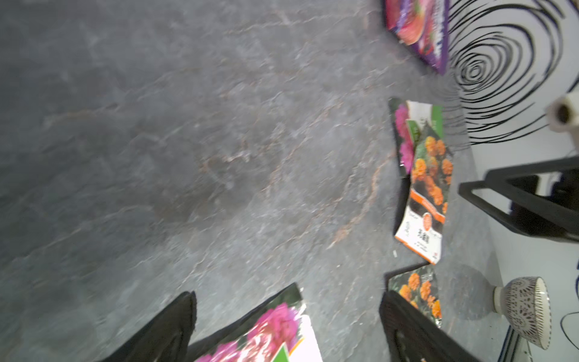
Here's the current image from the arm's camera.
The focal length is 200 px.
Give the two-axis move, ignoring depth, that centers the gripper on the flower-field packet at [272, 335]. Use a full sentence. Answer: You point straight at the flower-field packet at [272, 335] after moving 1.1 centimeters to the left and 7.9 centimeters down.
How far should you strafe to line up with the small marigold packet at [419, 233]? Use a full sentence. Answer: The lateral offset of the small marigold packet at [419, 233] from the gripper fingertips is 17.8 centimeters to the right.
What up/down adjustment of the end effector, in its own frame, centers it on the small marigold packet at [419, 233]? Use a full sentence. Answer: The gripper's vertical error to the small marigold packet at [419, 233], expressed in its own frame, is 9.1 centimeters down.
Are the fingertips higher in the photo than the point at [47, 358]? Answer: Yes.
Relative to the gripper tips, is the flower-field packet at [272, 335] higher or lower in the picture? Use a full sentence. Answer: The flower-field packet at [272, 335] is lower in the picture.
